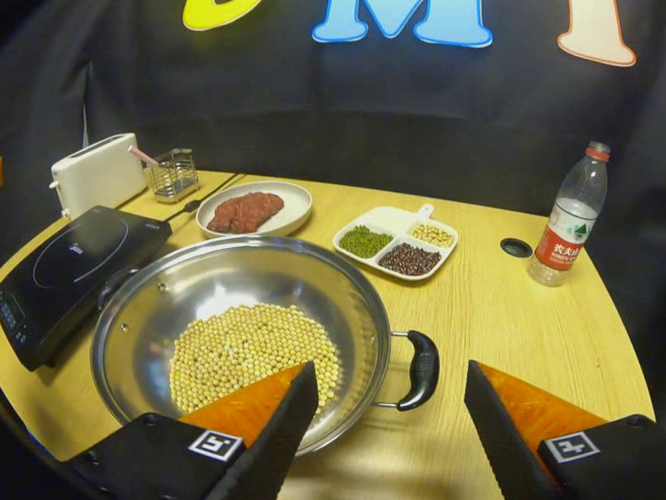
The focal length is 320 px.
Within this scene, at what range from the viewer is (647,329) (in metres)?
0.440

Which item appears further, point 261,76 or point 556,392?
point 261,76

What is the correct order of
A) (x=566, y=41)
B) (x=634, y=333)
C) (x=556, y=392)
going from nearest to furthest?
(x=556, y=392)
(x=566, y=41)
(x=634, y=333)

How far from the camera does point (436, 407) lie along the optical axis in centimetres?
23.4

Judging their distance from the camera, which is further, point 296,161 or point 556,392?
point 296,161

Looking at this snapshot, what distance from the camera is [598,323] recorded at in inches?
11.09

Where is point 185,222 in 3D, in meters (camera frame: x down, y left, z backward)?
(-0.054, 0.276, -0.526)

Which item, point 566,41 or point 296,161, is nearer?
point 566,41

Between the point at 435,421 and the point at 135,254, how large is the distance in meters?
0.427

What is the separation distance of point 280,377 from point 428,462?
6.66 inches

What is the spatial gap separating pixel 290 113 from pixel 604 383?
755 millimetres

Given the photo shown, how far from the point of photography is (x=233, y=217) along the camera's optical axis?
0.507m

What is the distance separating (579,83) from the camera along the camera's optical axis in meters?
0.353

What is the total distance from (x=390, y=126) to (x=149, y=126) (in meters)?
0.690

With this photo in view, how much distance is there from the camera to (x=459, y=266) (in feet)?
1.353

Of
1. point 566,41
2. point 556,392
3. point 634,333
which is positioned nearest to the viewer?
point 556,392

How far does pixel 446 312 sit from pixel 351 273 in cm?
13.4

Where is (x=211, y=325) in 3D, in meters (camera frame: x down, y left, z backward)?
(0.095, 0.140, -0.323)

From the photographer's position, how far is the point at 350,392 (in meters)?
0.236

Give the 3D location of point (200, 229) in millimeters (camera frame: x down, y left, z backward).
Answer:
(-38, 234, -505)

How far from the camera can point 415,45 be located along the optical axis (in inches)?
17.37

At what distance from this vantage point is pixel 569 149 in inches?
17.26

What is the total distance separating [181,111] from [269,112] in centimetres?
28.7
